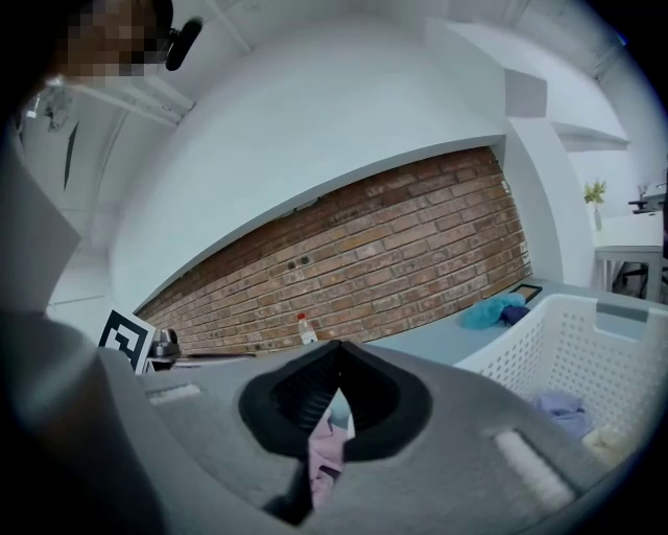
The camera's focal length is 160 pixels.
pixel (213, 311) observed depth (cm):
84.0
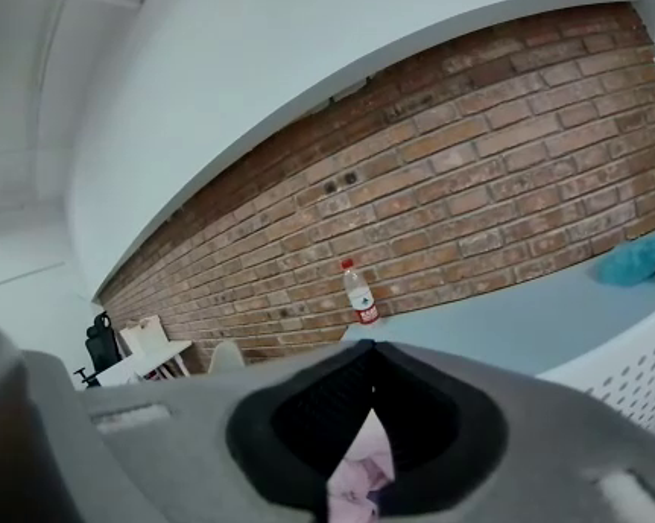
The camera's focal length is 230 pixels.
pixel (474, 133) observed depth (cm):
43.6
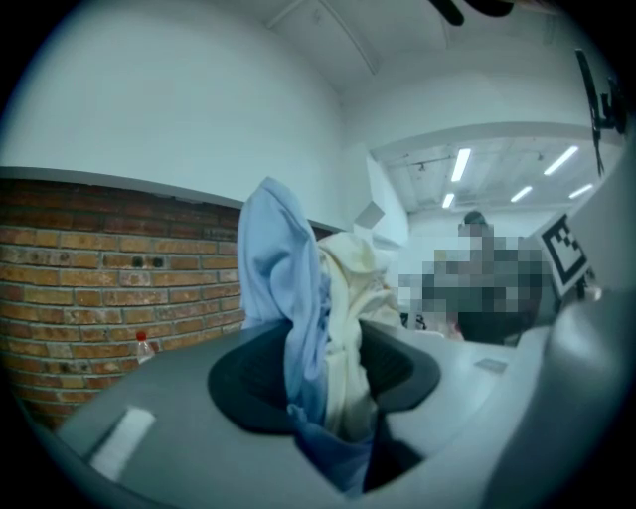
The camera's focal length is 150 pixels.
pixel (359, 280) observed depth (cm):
9.4
